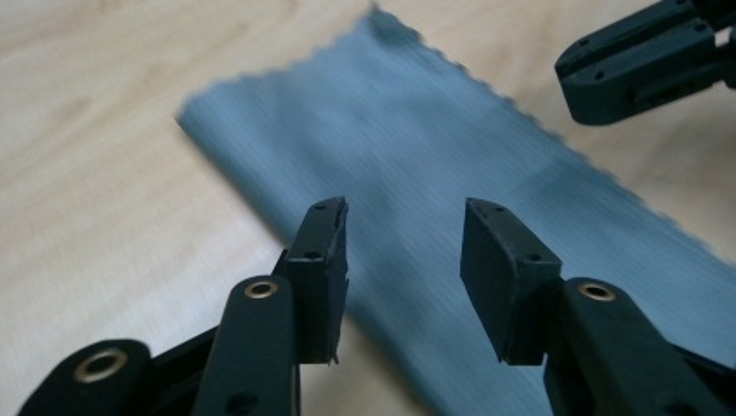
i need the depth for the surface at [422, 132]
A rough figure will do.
It's roughly 17 centimetres from the lens.
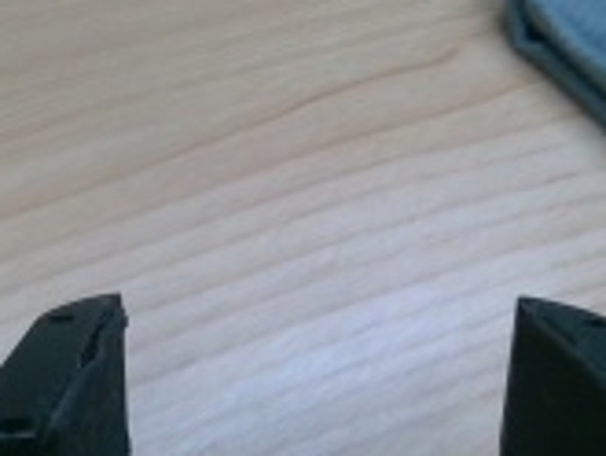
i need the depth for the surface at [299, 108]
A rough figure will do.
It's roughly 18 centimetres from the lens.
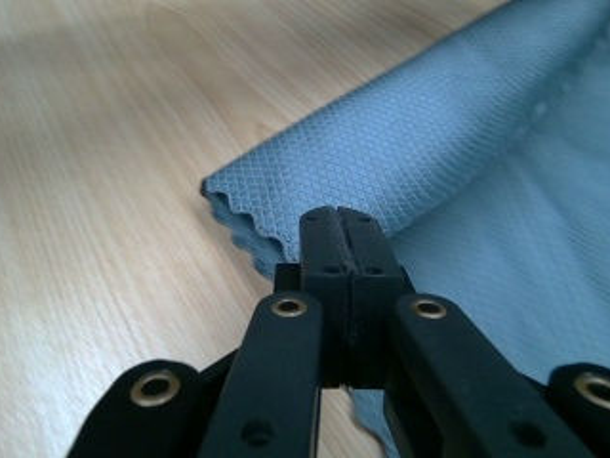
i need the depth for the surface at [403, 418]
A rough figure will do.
It's roughly 7 centimetres from the lens.
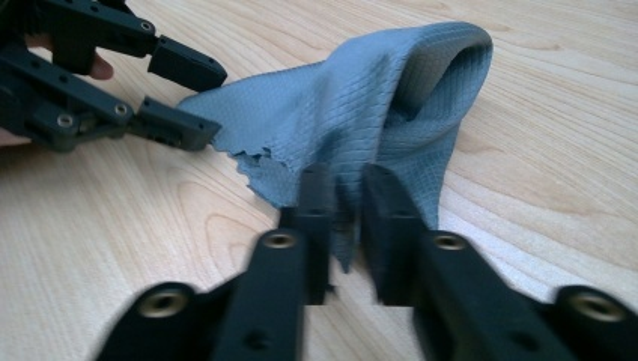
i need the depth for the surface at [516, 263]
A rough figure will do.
It's roughly 13 centimetres from the lens.
